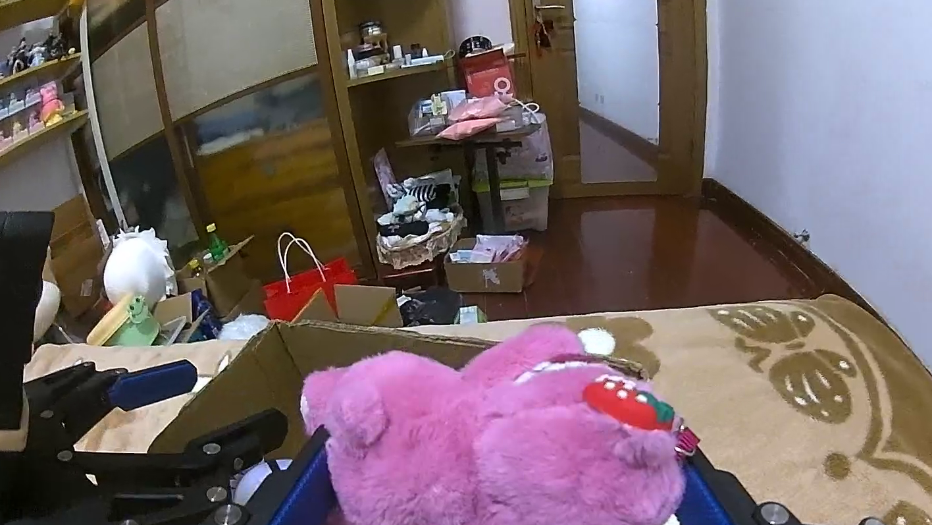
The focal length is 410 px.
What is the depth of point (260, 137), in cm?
114.5
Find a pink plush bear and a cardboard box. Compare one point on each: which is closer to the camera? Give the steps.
Pink plush bear: at (534, 461), depth: about 8.0 cm
Cardboard box: at (504, 276), depth: about 120.4 cm
Compare the depths: 8.0 < 120.4
Closer to the camera: pink plush bear
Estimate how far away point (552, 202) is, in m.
1.90
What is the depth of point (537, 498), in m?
0.08
